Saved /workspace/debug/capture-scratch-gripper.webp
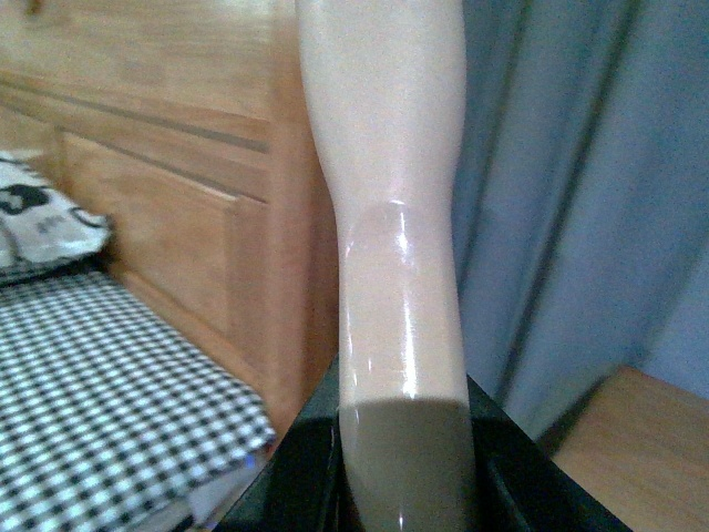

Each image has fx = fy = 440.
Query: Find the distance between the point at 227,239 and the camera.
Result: 539 mm
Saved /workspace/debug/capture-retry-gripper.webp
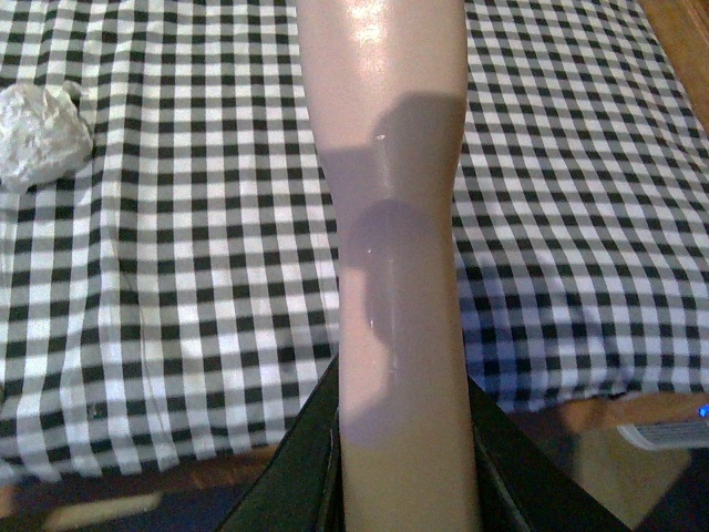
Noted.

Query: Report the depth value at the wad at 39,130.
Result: 251 mm
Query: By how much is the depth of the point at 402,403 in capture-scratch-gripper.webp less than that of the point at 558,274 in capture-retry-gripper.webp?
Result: 224 mm
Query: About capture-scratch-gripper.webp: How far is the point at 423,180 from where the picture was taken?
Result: 85 mm
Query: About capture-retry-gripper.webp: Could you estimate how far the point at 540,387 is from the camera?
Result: 280 mm
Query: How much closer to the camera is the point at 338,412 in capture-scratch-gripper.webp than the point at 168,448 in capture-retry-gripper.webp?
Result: 168 mm
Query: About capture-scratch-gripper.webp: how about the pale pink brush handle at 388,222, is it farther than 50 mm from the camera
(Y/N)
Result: Y
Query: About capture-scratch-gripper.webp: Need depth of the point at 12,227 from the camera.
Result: 648 mm
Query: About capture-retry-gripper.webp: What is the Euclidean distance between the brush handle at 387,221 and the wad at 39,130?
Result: 264 mm
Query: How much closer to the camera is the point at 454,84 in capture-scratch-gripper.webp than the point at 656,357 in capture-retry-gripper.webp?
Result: 202 mm
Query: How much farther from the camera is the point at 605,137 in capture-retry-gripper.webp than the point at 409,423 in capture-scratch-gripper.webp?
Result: 282 mm
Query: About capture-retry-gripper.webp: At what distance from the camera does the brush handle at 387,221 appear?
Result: 80 mm
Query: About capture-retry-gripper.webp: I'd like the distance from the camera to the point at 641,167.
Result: 343 mm
